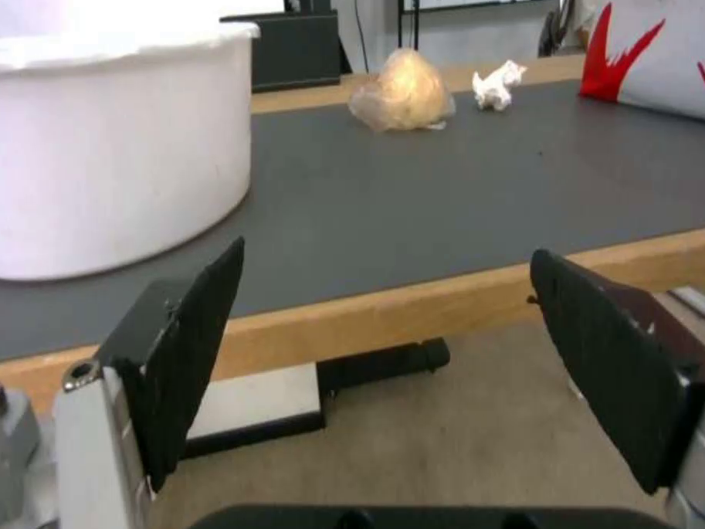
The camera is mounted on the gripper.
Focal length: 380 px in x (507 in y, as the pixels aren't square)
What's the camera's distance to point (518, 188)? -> Approximately 28.8 cm
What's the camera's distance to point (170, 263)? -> Approximately 22.9 cm
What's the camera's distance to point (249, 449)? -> Approximately 112.5 cm
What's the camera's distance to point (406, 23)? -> Approximately 265.9 cm
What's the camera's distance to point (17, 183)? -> Approximately 18.7 cm
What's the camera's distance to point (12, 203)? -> Approximately 19.2 cm
